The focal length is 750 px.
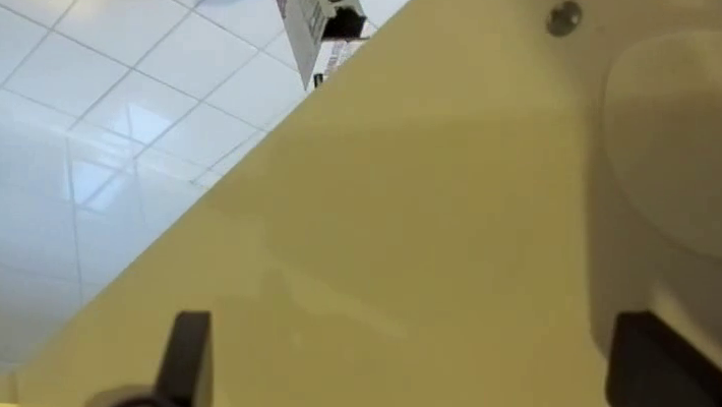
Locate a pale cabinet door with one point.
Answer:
(354,191)

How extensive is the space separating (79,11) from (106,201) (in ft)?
0.824

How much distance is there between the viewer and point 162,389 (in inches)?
4.78

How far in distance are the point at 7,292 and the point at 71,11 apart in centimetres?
30.7

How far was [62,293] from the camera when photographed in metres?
0.801

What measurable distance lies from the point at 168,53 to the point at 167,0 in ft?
0.259

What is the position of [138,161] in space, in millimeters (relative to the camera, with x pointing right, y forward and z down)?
(-309, 1019, -59)

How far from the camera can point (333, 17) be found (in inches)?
26.42

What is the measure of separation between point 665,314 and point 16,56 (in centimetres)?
80.2

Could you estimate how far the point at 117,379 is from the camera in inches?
12.08

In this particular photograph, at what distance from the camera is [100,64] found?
85.7cm

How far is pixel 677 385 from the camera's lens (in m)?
0.139

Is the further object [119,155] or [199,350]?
[119,155]

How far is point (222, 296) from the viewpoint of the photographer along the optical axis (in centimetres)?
27.1

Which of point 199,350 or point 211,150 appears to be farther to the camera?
point 211,150

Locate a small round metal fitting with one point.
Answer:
(563,17)

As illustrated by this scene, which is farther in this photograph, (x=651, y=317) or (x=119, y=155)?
(x=119, y=155)

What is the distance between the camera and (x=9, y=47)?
79.8 cm

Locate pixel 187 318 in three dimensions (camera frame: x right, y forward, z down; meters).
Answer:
(-0.035, 0.146, 0.023)
